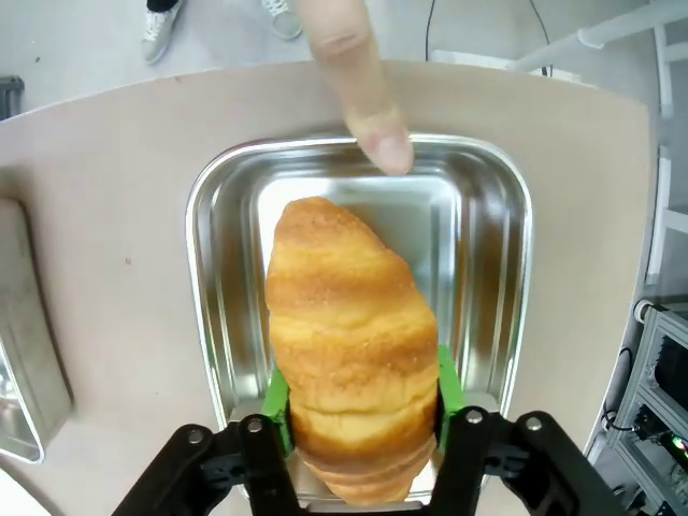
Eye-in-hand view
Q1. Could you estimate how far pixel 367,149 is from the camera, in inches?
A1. Roughly 4.8 inches.

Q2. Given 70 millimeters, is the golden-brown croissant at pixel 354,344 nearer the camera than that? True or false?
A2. False.

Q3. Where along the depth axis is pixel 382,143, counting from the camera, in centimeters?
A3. Roughly 11.7 centimeters.

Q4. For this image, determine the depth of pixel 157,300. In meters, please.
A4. Roughly 0.200 meters.

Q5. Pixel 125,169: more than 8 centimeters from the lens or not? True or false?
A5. True.

